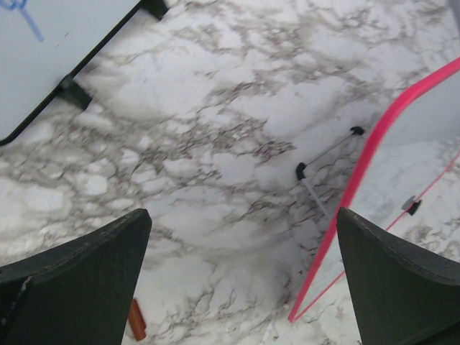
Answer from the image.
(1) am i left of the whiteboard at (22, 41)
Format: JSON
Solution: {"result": false}
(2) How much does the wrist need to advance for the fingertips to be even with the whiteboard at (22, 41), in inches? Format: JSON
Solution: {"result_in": 6.5}
